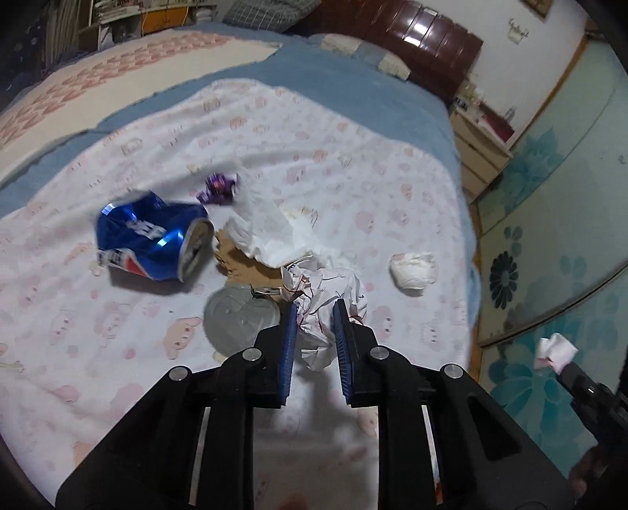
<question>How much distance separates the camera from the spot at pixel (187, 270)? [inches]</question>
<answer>6.3 inches</answer>
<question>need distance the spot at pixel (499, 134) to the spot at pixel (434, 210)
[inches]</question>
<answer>61.4 inches</answer>
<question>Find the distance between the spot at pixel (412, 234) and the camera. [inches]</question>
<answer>10.6 inches</answer>
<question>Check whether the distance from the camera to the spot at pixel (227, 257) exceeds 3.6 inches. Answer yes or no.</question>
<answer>yes</answer>
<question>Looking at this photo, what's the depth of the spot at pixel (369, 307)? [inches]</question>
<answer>7.8 inches</answer>
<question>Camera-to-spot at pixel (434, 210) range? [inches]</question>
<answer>12.3 inches</answer>
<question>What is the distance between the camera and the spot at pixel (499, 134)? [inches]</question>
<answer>44.7 inches</answer>
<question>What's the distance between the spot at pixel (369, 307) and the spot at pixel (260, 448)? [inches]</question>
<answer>5.5 inches</answer>
